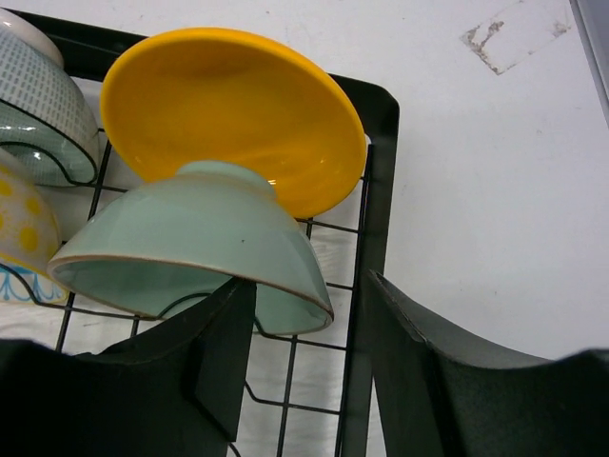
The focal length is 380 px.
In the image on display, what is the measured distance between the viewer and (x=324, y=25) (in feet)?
0.928

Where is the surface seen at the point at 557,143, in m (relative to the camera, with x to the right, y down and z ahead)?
(0.191, -0.071, 0.289)

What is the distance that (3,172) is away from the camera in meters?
0.156

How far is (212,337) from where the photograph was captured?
0.085 m

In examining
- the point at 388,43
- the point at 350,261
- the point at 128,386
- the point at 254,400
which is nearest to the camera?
the point at 128,386

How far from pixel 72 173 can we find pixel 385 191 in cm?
18.3

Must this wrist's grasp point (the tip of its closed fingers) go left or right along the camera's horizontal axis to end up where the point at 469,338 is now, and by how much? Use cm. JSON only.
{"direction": "right", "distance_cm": 3.6}

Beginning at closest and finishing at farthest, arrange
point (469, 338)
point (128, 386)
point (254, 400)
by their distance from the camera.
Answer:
point (128, 386) → point (469, 338) → point (254, 400)

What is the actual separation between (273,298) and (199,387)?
0.120m

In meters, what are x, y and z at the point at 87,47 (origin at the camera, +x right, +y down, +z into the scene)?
(-0.123, -0.102, 0.202)

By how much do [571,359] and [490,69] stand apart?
0.317 meters

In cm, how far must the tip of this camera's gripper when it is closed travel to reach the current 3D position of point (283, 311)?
5.2

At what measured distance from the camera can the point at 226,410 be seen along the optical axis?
0.099 metres

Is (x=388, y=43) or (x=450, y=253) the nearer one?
(x=450, y=253)

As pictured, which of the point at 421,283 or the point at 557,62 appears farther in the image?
the point at 557,62

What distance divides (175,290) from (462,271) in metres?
0.189

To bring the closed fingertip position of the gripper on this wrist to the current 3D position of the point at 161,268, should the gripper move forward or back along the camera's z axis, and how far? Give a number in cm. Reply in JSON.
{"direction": "forward", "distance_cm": 4.4}

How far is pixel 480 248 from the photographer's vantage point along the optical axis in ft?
0.872

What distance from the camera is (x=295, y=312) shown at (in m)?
0.188

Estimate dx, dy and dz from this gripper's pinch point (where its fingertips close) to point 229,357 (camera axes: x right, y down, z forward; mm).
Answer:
(-21, 16, -47)

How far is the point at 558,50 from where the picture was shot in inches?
11.99

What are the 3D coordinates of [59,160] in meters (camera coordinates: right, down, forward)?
(-0.138, -0.040, 0.202)

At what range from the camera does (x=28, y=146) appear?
0.191 metres

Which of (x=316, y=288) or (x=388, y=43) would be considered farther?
(x=388, y=43)

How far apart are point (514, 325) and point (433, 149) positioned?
0.450 ft

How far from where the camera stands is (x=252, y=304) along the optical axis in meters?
0.140

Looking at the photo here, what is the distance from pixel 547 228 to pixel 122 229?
283mm
